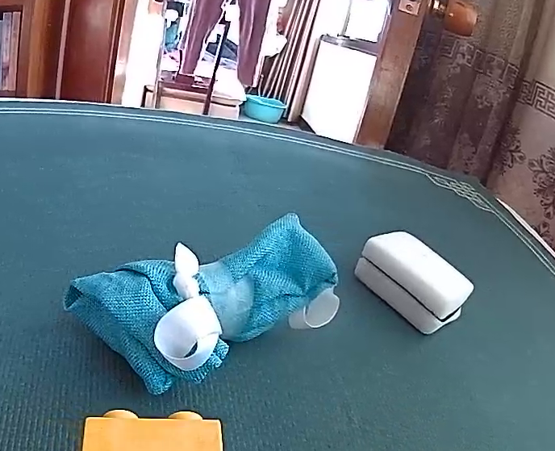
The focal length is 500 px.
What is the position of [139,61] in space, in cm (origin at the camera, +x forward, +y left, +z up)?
(278.0, 74.4, 100.6)

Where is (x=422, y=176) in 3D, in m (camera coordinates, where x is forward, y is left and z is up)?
(0.565, -0.169, 0.064)

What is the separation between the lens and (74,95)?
1269 mm

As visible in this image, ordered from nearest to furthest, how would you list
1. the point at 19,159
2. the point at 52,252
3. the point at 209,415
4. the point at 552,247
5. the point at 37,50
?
1. the point at 209,415
2. the point at 52,252
3. the point at 19,159
4. the point at 552,247
5. the point at 37,50

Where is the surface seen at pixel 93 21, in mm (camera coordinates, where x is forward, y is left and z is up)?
(1203, 442, 577)

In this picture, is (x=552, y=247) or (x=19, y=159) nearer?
(x=19, y=159)

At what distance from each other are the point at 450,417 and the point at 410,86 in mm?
934

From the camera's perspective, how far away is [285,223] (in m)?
0.217

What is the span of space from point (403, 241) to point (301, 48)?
4.126 metres

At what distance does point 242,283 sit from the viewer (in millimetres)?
196

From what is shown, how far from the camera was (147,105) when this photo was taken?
3218 mm

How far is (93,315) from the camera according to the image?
6.86 inches

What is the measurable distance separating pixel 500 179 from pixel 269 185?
0.632 metres

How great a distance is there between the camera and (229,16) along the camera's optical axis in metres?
2.590

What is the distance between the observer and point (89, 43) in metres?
1.225

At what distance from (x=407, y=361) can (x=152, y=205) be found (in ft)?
0.571

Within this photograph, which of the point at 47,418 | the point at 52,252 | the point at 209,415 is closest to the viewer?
the point at 47,418

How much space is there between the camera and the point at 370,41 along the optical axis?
3407mm

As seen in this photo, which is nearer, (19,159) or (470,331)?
(470,331)

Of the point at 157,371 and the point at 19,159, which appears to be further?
the point at 19,159

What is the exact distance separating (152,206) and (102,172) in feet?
0.182

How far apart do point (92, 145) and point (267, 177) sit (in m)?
0.137

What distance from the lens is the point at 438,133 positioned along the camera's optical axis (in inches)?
37.31
